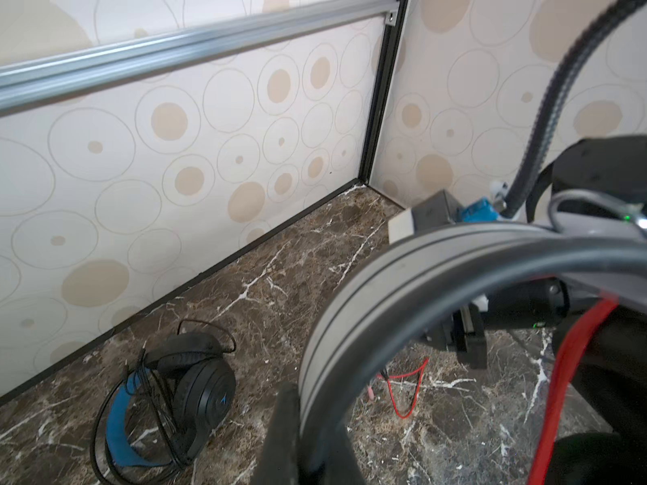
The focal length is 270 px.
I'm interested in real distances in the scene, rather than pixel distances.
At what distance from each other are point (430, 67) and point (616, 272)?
28.32 inches

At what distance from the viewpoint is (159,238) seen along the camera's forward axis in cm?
53.0

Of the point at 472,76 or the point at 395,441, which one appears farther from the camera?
the point at 472,76

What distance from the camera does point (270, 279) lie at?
62.5cm

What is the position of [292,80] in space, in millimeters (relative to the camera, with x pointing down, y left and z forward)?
(-310, 65, 552)

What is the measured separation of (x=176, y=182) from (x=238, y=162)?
132 mm

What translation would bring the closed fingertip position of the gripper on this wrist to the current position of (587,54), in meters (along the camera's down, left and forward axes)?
(-0.128, -0.122, 0.033)

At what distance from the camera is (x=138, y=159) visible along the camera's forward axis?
16.74 inches

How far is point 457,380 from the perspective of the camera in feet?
1.70

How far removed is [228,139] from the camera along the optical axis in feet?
1.71

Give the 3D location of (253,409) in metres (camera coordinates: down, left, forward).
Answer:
(0.269, 0.122, 0.461)

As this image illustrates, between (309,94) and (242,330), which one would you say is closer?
(242,330)

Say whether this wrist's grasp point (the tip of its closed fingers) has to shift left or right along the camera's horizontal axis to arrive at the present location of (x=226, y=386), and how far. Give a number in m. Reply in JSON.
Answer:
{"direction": "left", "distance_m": 0.149}

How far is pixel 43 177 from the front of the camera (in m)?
0.35

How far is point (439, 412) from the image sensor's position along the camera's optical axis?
8.3 cm

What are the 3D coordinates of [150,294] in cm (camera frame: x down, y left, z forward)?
(11.0, 38.9, 58.4)

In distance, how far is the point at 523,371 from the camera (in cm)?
53.7

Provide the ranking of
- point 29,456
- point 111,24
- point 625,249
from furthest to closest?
point 29,456 > point 111,24 > point 625,249

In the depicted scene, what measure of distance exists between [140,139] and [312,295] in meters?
0.42

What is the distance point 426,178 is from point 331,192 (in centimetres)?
27.6

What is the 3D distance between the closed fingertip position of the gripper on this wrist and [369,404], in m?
0.45

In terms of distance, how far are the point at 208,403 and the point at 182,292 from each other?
11.01 inches

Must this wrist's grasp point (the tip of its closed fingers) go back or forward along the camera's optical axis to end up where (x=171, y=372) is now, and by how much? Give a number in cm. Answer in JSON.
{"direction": "forward", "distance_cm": 33.4}

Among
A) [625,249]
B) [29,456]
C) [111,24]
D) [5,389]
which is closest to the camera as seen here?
[625,249]

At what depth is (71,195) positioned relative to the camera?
1.260 ft

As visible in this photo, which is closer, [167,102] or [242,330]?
[167,102]

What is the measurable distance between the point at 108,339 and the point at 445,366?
0.67 metres
